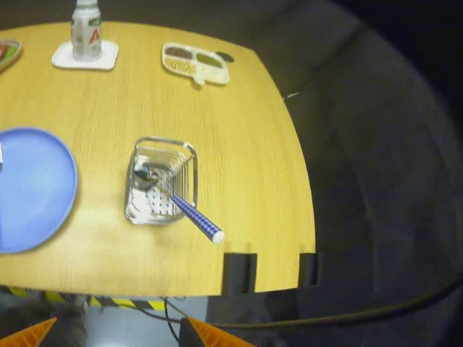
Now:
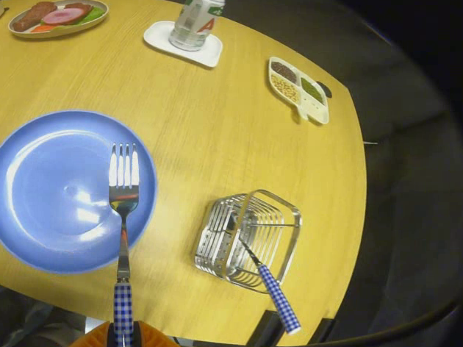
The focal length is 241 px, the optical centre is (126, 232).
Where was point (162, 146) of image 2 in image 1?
[79, 139]
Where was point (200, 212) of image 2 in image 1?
[123, 179]
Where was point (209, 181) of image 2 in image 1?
[124, 155]
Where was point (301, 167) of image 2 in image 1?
[212, 124]
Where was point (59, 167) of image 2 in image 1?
[4, 175]
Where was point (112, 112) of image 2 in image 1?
[35, 125]
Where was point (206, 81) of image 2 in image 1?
[108, 81]
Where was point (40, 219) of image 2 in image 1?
out of view
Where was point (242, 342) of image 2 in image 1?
[217, 291]
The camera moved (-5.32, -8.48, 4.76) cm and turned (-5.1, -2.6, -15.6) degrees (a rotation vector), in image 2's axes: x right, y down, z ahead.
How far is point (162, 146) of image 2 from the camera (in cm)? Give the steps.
In image 1: (79, 139)
Lens distortion: too large to triangulate
Depth by eye ~ 29.0 cm
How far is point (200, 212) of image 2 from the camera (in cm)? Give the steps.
In image 1: (123, 179)
Lens distortion: too large to triangulate
Depth by eye ~ 29.8 cm
